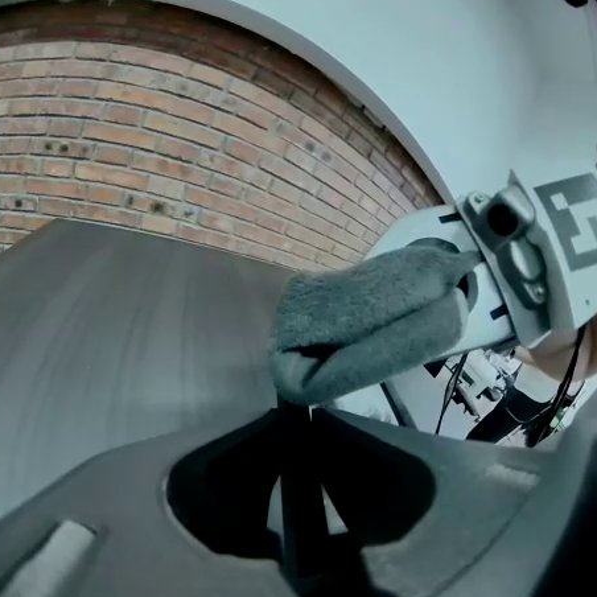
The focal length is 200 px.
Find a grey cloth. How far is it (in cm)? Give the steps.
Location: (370, 325)
Edges: (361, 263), (391, 377)
Size in the image = sqrt((391 - 361)^2 + (377 - 263)^2) = 118 px
Real size: about 5.7 cm
Depth = focal length * real size / size in the image = 200 * 5.7 / 118 = 9.7 cm
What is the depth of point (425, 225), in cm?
10.9
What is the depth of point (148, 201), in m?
0.468
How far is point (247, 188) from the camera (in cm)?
57.6
